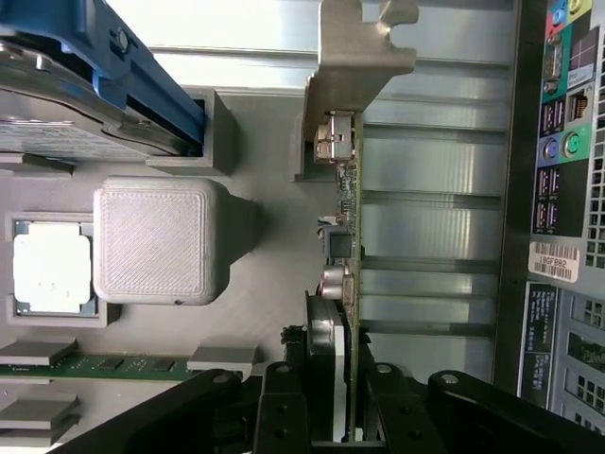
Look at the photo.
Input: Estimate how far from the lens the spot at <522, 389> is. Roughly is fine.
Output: 22 centimeters
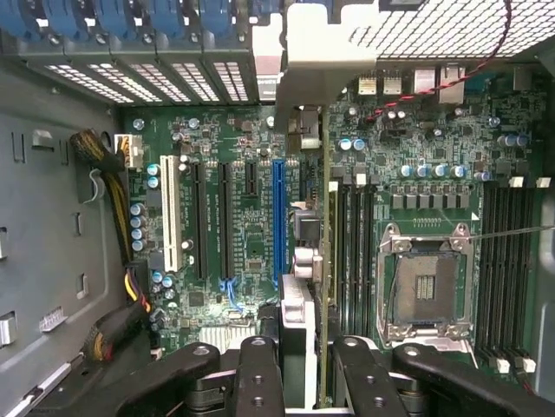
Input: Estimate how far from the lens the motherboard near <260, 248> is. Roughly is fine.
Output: 27 centimeters
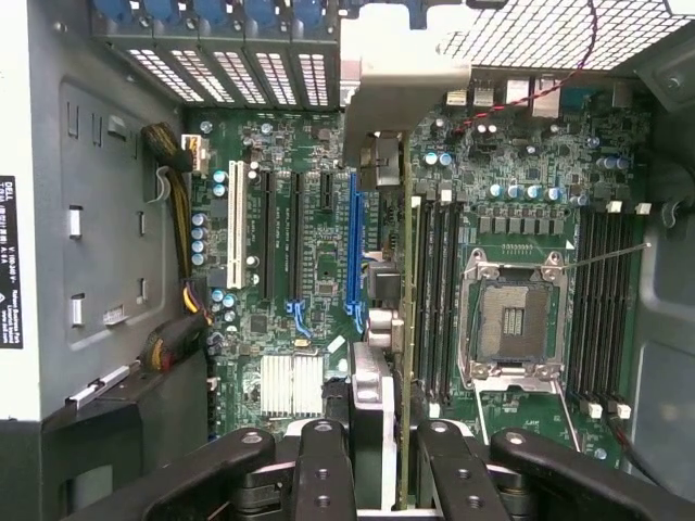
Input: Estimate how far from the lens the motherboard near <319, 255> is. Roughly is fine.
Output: 30 centimeters
